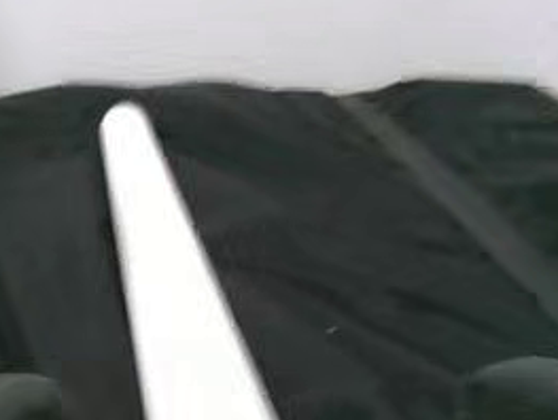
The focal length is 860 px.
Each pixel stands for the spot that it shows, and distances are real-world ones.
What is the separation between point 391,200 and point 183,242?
0.189 meters

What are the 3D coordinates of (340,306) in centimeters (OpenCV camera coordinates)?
(2.4, 3.8, 34.1)

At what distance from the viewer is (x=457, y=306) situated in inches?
13.80

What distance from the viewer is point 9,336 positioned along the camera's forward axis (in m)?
0.304

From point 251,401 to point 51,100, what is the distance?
294mm

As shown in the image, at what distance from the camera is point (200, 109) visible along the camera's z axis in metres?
0.454

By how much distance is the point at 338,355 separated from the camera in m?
0.308

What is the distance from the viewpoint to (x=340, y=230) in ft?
1.314

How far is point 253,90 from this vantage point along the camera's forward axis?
0.460 meters

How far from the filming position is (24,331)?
30.5 centimetres

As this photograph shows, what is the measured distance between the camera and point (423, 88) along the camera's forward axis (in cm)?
47.8

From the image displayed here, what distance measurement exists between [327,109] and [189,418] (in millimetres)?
305

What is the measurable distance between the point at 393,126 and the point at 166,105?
12.1 centimetres

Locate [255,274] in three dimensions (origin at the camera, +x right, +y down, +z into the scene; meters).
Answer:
(-0.010, 0.027, 0.360)

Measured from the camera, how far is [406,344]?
320 mm

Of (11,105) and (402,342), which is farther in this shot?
(11,105)

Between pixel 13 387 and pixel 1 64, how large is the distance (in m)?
0.372

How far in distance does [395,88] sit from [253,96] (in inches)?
3.04

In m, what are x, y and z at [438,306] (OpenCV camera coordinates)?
(0.063, 0.039, 0.349)
